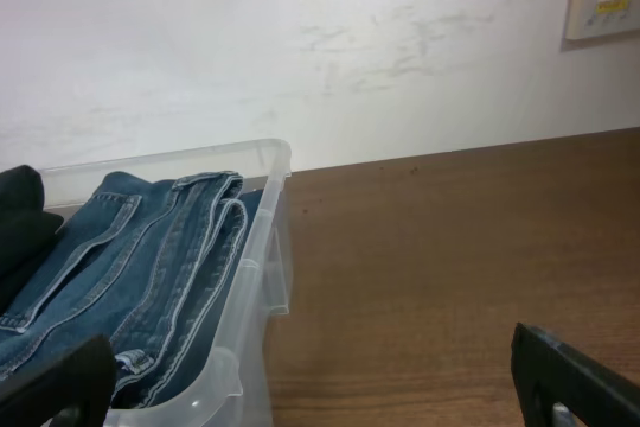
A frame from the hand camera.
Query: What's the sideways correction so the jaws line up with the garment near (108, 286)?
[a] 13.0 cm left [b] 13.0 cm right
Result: [a] 13.0 cm left
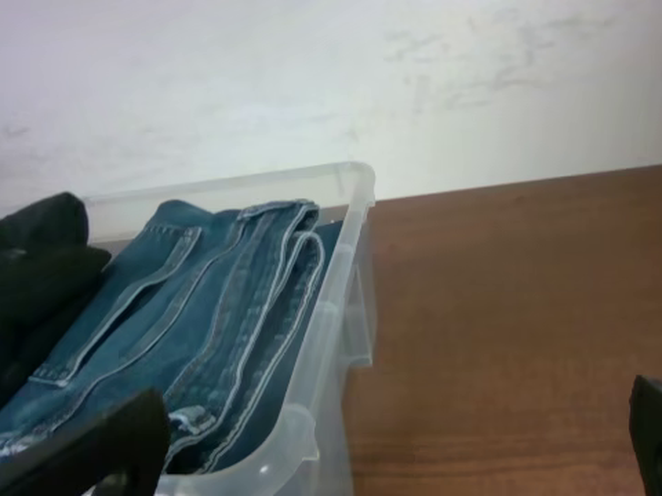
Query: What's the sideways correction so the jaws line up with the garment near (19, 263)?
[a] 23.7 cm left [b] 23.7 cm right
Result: [a] 23.7 cm left
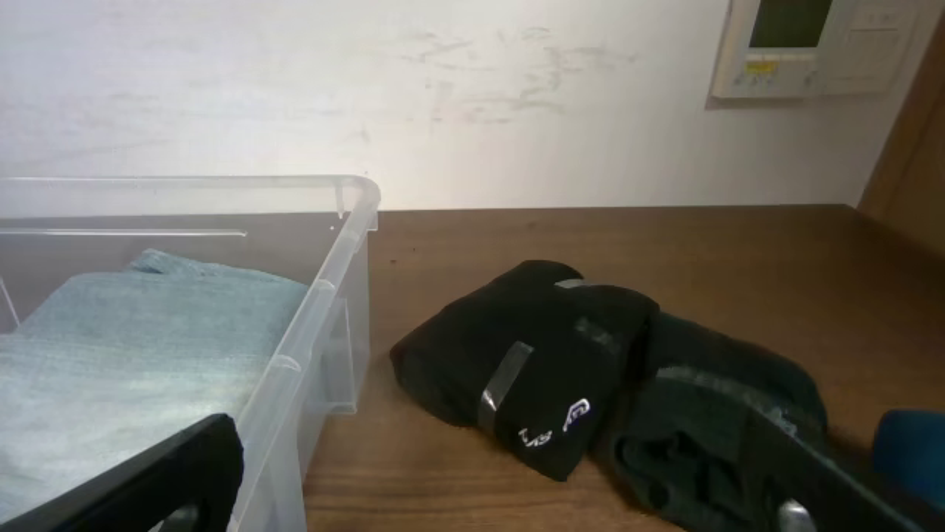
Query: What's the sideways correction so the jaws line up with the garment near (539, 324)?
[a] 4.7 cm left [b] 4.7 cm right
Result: [b] 4.7 cm right
